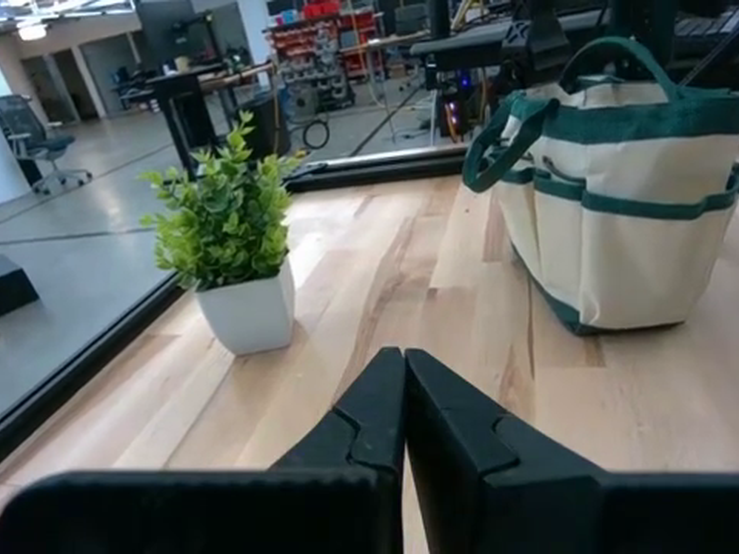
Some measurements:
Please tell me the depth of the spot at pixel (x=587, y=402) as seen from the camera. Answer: It's roughly 27.1 centimeters from the lens.
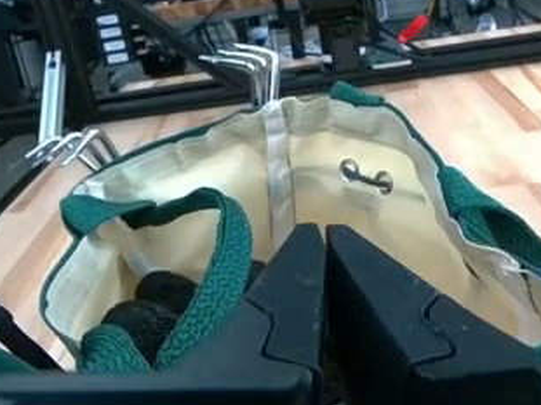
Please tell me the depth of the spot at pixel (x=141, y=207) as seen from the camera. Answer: It's roughly 21.8 centimeters from the lens.
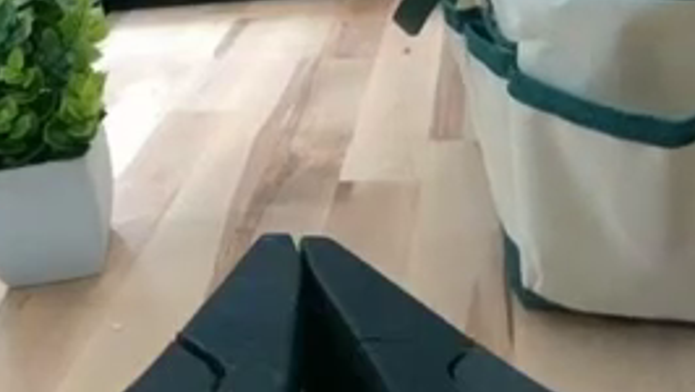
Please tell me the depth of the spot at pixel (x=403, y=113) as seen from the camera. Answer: It's roughly 48.2 centimeters from the lens.
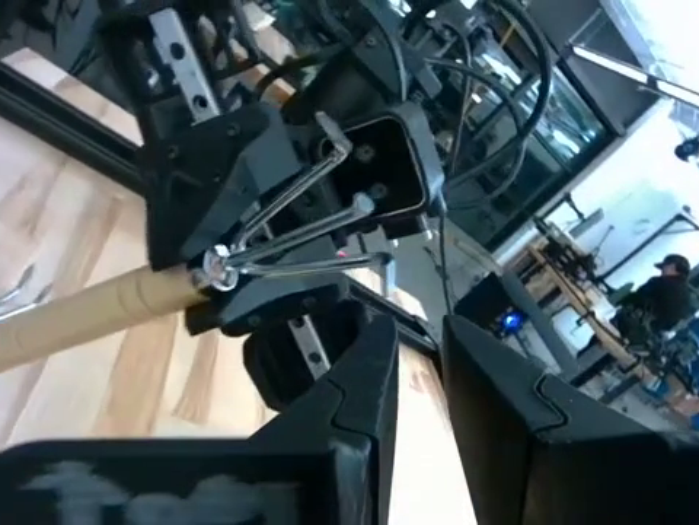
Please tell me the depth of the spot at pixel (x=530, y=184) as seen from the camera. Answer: It's roughly 475.3 centimeters from the lens.
